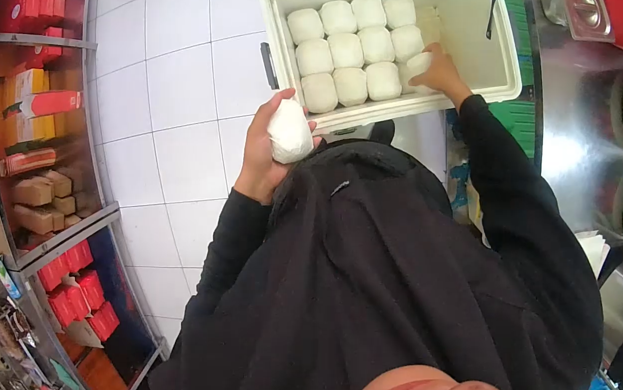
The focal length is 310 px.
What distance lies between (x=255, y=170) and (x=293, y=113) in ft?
0.29

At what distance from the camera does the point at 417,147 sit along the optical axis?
1416 millimetres

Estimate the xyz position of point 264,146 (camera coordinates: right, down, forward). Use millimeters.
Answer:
(-60, -62, 389)

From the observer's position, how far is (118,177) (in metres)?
1.60

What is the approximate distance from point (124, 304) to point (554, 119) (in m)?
2.31

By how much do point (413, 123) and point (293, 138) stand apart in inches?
45.18

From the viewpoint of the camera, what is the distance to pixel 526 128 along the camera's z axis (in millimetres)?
891

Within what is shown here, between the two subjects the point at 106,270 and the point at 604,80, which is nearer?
the point at 604,80

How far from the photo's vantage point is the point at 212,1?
1260 mm

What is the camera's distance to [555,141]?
0.53m

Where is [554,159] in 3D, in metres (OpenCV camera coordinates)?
(0.556, -0.085, 0.539)

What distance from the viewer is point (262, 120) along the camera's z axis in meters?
0.38

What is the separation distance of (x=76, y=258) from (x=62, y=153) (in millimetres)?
677

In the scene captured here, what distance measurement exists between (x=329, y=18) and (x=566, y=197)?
27.68 inches

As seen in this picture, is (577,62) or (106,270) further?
(106,270)

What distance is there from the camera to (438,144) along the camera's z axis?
130.5cm

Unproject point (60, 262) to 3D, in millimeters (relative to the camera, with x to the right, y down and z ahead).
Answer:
(-1452, 379, 1291)

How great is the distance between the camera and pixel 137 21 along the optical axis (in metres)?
1.29

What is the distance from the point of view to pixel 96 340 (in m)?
1.53

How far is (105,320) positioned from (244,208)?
1.93 metres
